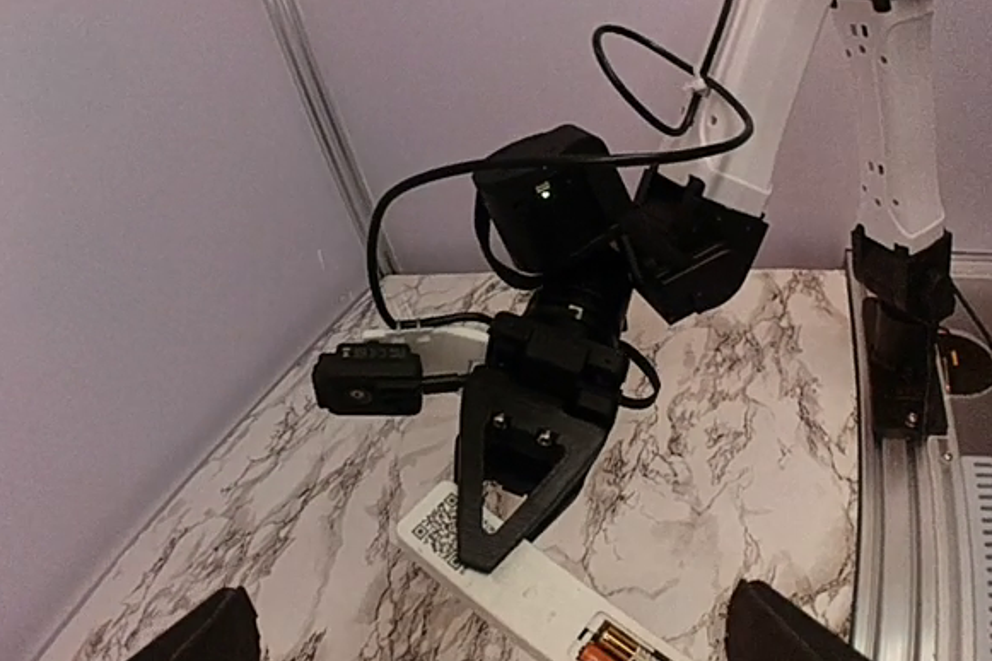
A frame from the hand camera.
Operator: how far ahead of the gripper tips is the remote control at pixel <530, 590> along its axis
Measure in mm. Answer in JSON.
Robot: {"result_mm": 90}
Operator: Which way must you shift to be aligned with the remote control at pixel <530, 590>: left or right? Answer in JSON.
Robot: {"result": "right"}
